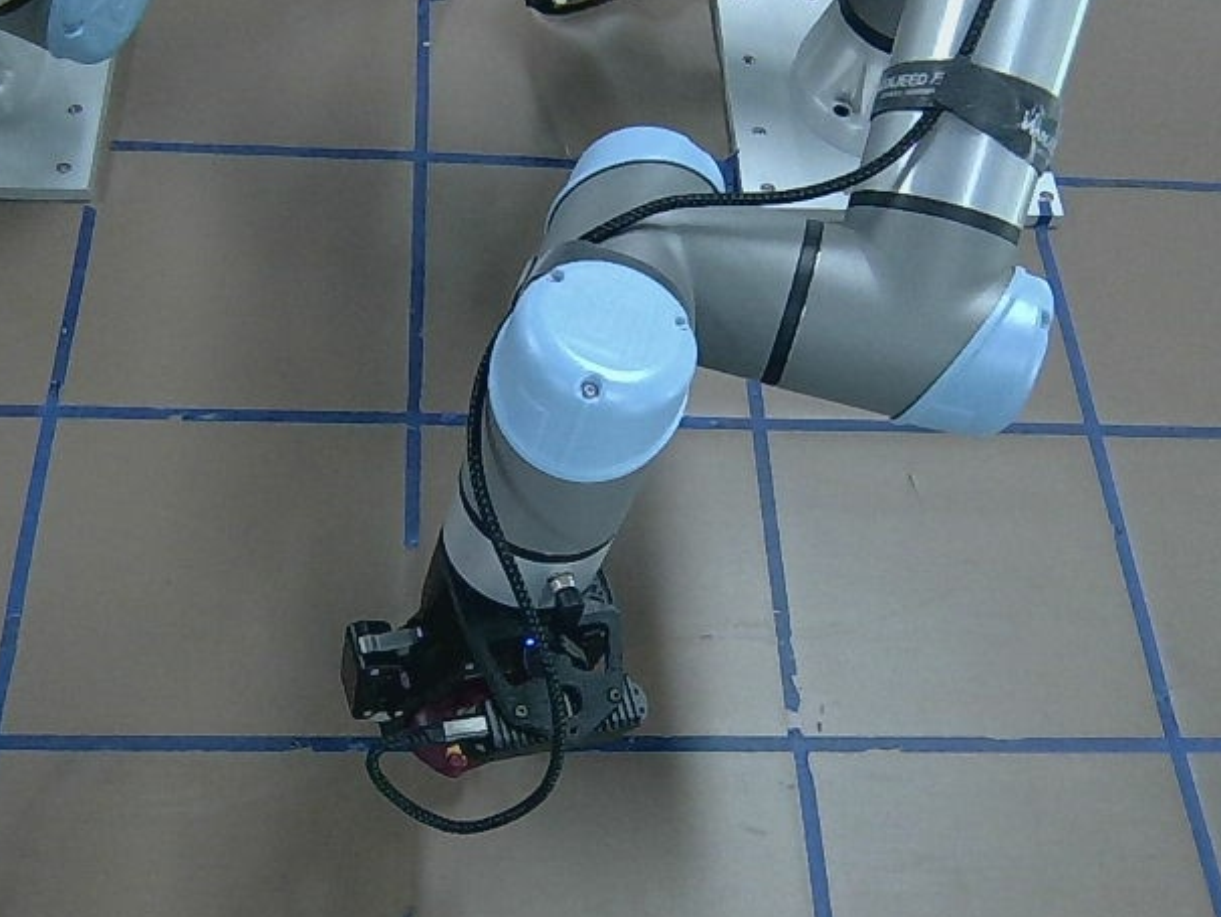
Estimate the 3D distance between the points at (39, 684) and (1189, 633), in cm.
73.3
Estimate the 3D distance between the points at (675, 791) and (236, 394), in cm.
40.7
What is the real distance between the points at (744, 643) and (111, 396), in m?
0.462
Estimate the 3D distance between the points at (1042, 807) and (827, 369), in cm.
39.1
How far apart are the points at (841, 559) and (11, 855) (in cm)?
54.8
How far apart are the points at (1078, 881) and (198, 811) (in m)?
0.522
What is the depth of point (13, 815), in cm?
82.1
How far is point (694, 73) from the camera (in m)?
1.150
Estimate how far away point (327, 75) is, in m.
1.138
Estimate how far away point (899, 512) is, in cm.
94.8
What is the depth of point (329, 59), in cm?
114.4
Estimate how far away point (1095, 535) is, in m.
0.950
